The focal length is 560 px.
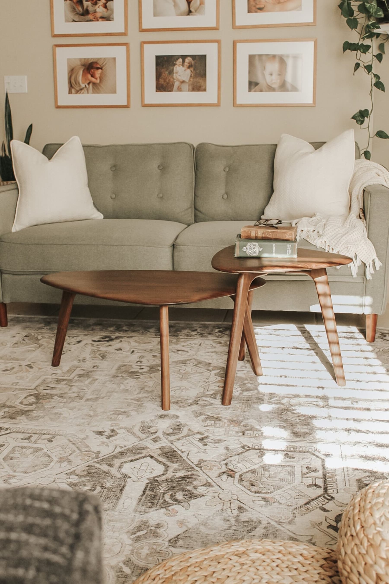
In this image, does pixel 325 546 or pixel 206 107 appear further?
pixel 206 107

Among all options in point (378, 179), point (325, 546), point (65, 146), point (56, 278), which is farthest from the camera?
point (65, 146)

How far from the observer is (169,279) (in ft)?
6.99

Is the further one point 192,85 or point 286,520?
point 192,85

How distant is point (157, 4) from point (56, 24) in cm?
67

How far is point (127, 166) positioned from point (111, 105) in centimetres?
61

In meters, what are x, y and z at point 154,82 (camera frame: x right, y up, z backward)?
(-0.25, 1.33, -3.54)

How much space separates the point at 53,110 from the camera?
3695 mm

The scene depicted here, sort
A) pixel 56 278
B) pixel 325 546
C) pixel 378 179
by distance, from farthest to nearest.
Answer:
pixel 378 179 > pixel 56 278 > pixel 325 546

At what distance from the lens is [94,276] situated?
2.21m

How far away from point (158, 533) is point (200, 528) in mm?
97

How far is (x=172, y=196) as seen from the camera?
3193 millimetres

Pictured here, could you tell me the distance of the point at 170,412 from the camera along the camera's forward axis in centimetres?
187

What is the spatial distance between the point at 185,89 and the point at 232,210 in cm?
94

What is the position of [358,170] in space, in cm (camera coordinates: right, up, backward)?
(85, 63, -288)

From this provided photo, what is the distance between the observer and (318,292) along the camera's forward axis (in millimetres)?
2053

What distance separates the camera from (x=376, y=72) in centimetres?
341

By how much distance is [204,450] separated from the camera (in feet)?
5.34

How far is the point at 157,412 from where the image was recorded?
1876mm

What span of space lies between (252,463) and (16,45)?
10.6ft

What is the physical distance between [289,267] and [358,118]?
1735 mm

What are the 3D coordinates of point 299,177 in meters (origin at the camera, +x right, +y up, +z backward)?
(0.54, 0.59, -2.87)

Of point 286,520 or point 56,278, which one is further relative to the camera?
point 56,278
